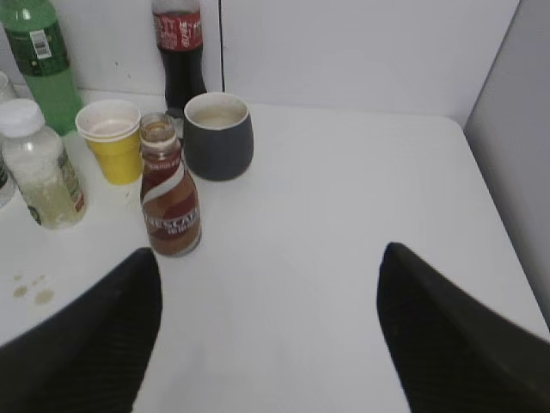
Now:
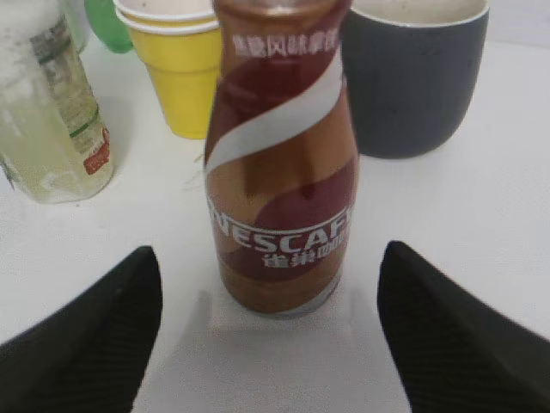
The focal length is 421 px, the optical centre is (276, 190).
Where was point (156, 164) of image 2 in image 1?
[106, 201]
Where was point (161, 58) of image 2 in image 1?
[105, 152]
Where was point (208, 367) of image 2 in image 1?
hidden
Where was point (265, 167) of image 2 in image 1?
[164, 199]
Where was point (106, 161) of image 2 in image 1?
[83, 204]
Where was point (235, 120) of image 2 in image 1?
[151, 186]
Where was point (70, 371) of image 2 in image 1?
on the gripper
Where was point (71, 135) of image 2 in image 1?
[70, 195]
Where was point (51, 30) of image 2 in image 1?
[62, 153]
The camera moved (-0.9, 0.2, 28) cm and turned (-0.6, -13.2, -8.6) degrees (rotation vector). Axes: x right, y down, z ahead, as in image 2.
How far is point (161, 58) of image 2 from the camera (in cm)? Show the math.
Same point in image 1: (105, 152)
Lens distortion: small
Without the rotation = (105, 152) rotated by (0.6, 13.2, 8.6) degrees = (217, 133)
Disparity in y = 133 - 58 = 75 px
Pixels from centre = 133 - 190 = -57 px
Depth = (focal length * move down - pixels from centre * move ahead) / disparity = (421 * 0.2 - (-57) * 28) / 75 = (84.2 - (-1596)) / 75 = 1680.2 / 75 = 22.4 cm
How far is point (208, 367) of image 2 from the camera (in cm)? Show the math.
Same point in image 1: hidden, so can't triangulate
Depth by eye ~ 16.6 cm
